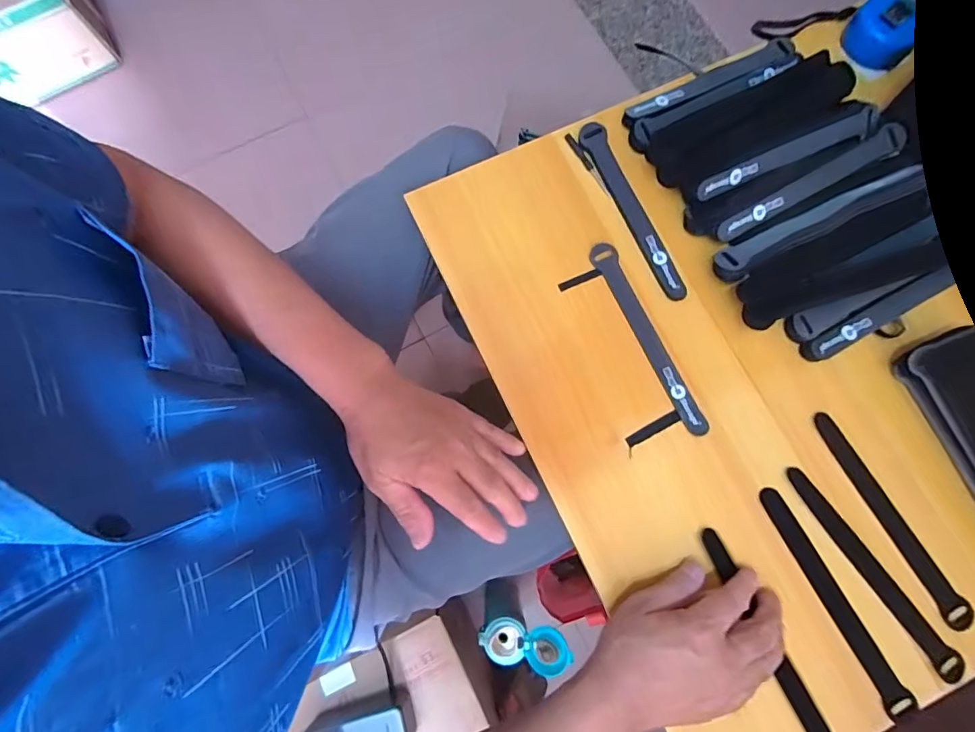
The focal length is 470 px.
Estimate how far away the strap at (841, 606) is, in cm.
39.2
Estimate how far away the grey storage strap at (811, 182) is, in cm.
43.5
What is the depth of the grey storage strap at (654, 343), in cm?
44.0
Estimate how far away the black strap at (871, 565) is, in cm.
39.7
